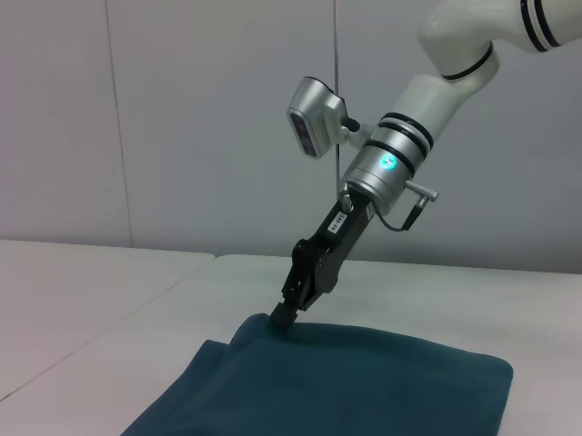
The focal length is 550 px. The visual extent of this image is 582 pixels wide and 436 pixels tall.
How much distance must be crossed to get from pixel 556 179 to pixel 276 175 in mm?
397

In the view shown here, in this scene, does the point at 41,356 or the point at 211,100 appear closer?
the point at 41,356

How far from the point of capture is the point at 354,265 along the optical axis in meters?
0.826

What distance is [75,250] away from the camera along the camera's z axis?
38.52 inches

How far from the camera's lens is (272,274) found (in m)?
0.798

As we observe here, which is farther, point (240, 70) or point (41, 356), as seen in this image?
point (240, 70)

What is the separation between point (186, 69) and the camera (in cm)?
87.0

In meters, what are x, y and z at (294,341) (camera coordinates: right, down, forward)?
(0.009, 0.121, 0.559)

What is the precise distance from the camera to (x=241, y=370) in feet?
1.627

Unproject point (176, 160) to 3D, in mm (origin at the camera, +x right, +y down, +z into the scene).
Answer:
(-178, -101, 915)

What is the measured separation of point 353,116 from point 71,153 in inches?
19.56

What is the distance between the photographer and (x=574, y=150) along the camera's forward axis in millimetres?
743

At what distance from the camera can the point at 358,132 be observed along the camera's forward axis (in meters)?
0.591

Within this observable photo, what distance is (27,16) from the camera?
3.038ft

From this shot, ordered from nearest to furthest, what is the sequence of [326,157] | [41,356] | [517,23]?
[517,23] < [41,356] < [326,157]

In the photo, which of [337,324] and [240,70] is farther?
[240,70]

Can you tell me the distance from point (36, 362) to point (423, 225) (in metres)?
0.544

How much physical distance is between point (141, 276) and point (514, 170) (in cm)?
55.1

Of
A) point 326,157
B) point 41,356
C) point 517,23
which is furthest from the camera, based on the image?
point 326,157

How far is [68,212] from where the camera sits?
1.002 meters

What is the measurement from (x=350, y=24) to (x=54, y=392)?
595 millimetres

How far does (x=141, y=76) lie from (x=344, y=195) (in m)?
0.506

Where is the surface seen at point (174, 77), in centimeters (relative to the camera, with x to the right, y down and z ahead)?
(-17.5, -22.8, 88.0)
